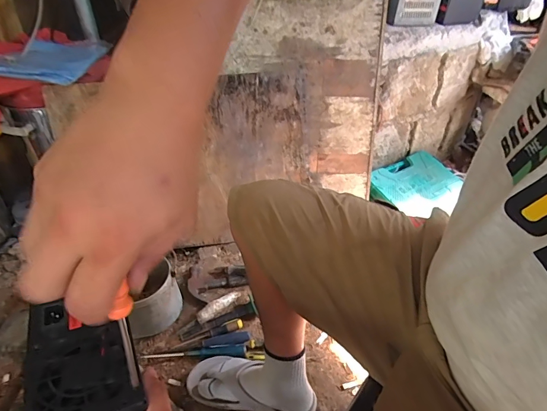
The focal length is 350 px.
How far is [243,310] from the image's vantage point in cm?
90.5

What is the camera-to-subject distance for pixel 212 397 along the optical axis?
2.414 ft

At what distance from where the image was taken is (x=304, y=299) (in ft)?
1.567

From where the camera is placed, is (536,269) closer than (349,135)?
Yes

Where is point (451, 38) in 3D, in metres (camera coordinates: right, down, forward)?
(0.588, -0.551, 1.159)

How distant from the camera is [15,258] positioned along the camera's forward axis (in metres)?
1.106

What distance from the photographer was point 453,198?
46.93 inches

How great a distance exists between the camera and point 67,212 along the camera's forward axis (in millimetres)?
168

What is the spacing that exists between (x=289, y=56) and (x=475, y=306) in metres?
0.893

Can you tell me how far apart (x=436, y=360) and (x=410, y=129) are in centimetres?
111.2

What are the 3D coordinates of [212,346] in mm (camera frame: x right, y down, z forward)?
(-146, 335, 835)

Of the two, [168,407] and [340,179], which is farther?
[340,179]

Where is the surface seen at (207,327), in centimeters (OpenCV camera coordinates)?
(-16.2, 30.2, 87.1)

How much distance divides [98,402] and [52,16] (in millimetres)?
1255

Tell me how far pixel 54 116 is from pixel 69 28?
390 millimetres

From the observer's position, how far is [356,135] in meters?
1.045

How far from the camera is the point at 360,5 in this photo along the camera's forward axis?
0.934 metres

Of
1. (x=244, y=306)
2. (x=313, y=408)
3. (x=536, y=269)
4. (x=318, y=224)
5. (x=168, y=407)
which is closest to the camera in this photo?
(x=536, y=269)

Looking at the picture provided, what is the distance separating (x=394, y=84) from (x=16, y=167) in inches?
52.32

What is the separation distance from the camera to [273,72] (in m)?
1.007

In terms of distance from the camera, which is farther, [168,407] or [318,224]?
[318,224]

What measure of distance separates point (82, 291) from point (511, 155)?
281 mm

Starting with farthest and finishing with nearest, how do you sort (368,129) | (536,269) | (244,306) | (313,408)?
1. (368,129)
2. (244,306)
3. (313,408)
4. (536,269)
